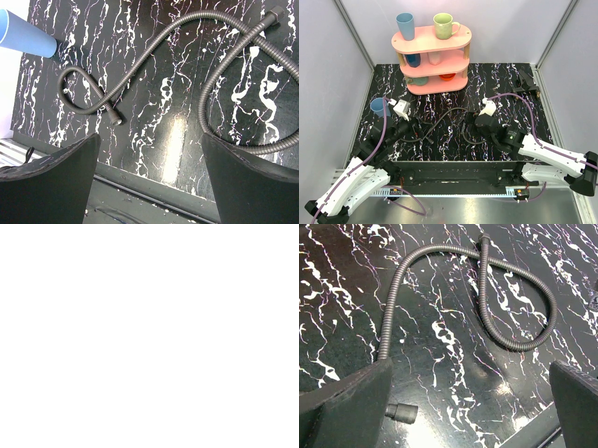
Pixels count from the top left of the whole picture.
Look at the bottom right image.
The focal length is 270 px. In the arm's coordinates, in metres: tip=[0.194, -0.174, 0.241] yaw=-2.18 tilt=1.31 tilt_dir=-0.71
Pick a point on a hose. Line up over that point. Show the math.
Hose: pixel (552, 309)
Where the gripper would land: (408, 412)
Error right in the image ≈ 0.244 m
Error up in the image ≈ 0.198 m
Image right, in the arm's axes = (cos(yaw), sin(yaw)) = (cos(-2.18), sin(-2.18)) = (-0.572, -0.820)
Image up, in the arm's axes = (-sin(yaw), cos(yaw)) = (0.820, -0.572)
Move = error right * image right + error up * image up = 0.244 * (-0.572, -0.820) + 0.198 * (0.820, -0.572) = (0.023, -0.313) m
Target = tip + move = (0.194, -0.174) + (0.023, -0.313) = (0.217, -0.487) m
Length of the move = sqrt(0.023^2 + (-0.313)^2) = 0.314 m
Lined up before the move (within 0.02 m)? 0.314 >= 0.02, so no
